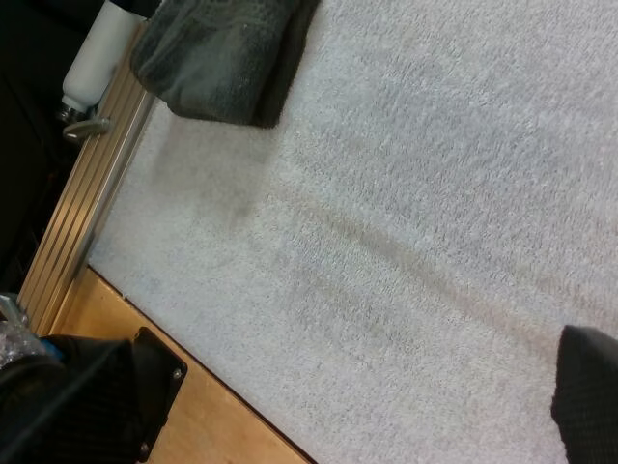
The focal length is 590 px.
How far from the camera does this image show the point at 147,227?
0.590m

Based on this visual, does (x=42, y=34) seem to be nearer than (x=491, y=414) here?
No

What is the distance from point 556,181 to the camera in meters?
0.342

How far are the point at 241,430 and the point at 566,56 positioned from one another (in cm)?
34.4

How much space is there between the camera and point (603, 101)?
0.336m

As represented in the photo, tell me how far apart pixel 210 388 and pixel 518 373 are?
0.847 feet

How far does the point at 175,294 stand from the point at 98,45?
12.22 inches

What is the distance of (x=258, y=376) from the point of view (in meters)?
0.455

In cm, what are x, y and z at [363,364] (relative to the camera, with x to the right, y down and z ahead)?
(3.2, 8.3, 39.6)

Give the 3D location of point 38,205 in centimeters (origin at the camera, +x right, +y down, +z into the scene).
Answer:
(-33.4, -4.3, 71.3)

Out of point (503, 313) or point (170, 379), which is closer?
point (503, 313)

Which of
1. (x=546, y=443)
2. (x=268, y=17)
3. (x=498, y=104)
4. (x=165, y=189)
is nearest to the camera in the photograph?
(x=546, y=443)

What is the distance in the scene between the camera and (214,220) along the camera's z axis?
0.527 metres

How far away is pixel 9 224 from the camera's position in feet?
2.291

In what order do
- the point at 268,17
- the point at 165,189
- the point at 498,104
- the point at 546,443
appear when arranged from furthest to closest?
the point at 165,189, the point at 268,17, the point at 498,104, the point at 546,443

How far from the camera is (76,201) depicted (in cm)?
66.2

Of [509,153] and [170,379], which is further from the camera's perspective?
[170,379]

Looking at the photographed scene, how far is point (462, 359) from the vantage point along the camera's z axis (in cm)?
35.3

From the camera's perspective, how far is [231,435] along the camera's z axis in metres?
0.460

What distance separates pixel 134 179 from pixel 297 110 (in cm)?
22.6

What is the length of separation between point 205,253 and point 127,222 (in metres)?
0.133

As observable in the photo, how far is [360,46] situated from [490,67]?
0.116 m

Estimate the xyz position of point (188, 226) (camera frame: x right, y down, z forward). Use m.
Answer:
(-0.119, -0.013, 0.549)
